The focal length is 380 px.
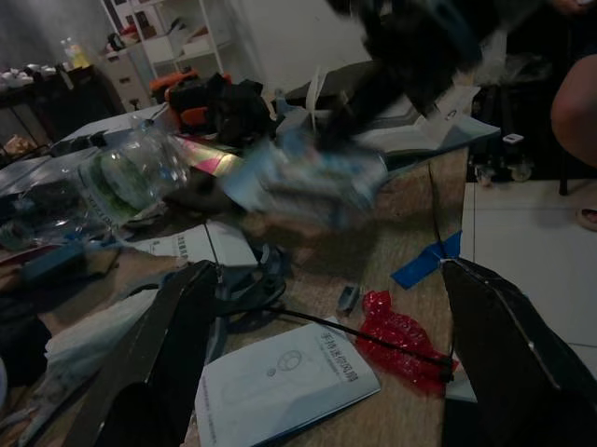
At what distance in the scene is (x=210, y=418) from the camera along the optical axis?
0.607 feet

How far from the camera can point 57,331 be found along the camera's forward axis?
0.303 m

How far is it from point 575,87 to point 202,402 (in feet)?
4.173

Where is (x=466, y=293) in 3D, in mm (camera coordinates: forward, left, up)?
(94, -41, -18)

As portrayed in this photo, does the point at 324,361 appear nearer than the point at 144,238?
Yes

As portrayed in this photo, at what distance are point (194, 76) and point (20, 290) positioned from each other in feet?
1.398

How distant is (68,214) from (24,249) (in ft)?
0.248

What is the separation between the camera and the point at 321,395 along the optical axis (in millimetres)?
186

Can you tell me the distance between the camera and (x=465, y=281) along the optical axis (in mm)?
96

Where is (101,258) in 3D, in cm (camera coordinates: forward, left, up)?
(37.2, 19.8, -3.6)

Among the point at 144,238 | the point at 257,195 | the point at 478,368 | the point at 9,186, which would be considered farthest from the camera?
the point at 9,186

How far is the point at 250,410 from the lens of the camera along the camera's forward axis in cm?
18.3

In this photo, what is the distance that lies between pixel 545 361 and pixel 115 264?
0.370 meters

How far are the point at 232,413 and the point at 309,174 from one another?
160mm

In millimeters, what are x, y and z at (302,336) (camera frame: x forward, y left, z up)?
(215, 0, -65)

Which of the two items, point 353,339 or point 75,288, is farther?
point 75,288

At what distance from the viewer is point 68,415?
0.720 ft

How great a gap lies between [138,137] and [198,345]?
1.076 feet

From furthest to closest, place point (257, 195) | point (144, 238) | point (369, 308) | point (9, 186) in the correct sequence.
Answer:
point (9, 186)
point (144, 238)
point (257, 195)
point (369, 308)

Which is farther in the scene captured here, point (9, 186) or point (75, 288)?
point (9, 186)

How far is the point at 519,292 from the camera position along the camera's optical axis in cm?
8.2

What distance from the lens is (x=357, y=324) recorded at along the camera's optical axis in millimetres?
220

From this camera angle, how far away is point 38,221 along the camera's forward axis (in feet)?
1.325
